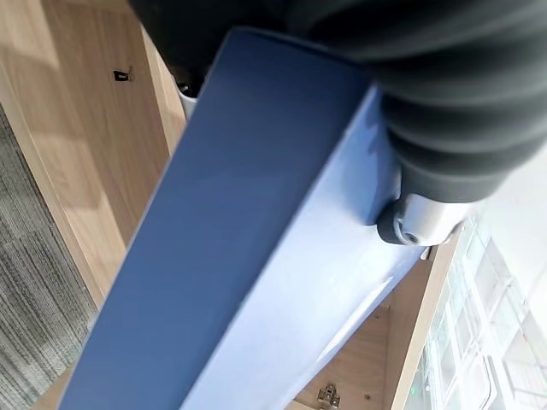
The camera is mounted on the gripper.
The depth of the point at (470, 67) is 4.7 cm.
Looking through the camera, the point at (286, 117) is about 6.5 cm away.
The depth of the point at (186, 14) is 6.3 cm.
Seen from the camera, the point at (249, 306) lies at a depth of 7.6 cm.
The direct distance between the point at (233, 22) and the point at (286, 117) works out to 2.5 cm.
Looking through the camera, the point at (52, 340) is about 75.5 cm away.
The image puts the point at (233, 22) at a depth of 6.3 cm.
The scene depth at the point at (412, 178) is 8.1 cm.
